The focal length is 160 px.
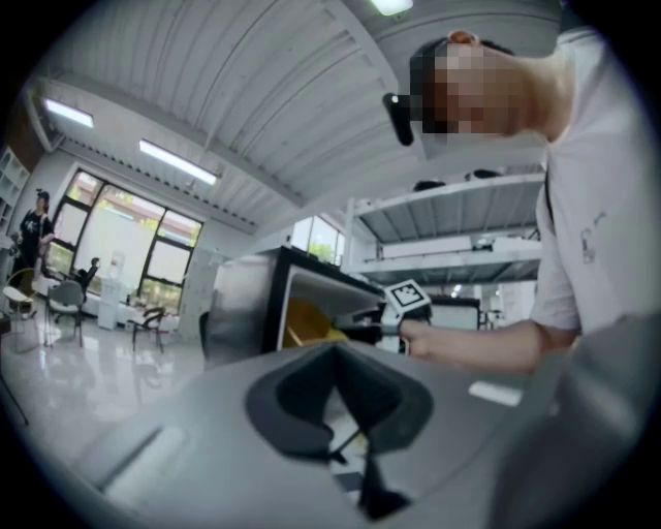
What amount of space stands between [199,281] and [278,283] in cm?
328.6

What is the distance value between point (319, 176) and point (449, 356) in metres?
2.331

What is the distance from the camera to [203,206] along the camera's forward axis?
267.7 cm

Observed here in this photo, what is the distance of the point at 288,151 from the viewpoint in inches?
64.81

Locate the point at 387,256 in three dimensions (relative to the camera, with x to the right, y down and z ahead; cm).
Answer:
(160.3, -20.7, 425.9)

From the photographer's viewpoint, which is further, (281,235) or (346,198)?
(281,235)

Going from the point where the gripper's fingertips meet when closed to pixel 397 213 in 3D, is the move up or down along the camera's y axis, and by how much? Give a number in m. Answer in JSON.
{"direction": "up", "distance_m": 0.414}

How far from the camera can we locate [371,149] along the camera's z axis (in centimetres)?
152.1

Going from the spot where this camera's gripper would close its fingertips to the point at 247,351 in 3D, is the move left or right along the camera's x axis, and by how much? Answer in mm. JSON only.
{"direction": "left", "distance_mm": 127}

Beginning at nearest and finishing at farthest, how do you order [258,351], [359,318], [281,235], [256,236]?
[258,351] → [359,318] → [256,236] → [281,235]

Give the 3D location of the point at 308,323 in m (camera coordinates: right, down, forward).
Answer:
(-0.056, 0.148, 0.368)

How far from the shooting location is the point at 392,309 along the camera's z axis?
10.20 inches

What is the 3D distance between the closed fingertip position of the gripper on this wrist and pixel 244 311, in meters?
0.183

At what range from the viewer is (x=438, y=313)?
1.504ft

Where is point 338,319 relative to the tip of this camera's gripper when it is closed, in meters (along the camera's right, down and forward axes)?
(0.007, 0.066, 0.211)

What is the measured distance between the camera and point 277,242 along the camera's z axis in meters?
4.158

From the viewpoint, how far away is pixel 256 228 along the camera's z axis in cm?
364.1

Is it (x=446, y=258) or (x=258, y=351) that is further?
(x=446, y=258)

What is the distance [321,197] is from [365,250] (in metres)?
3.519

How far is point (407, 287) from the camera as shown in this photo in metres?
0.287

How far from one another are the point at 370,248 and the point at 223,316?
544.5cm

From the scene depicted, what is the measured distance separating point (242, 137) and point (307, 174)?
97.5 cm

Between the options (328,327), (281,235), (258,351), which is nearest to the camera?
(258,351)

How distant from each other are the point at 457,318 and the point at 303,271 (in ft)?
1.883

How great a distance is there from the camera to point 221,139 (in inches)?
55.14

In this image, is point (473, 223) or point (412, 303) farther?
point (473, 223)

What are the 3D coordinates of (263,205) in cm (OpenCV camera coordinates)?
(-131.4, -115.5, 280.2)
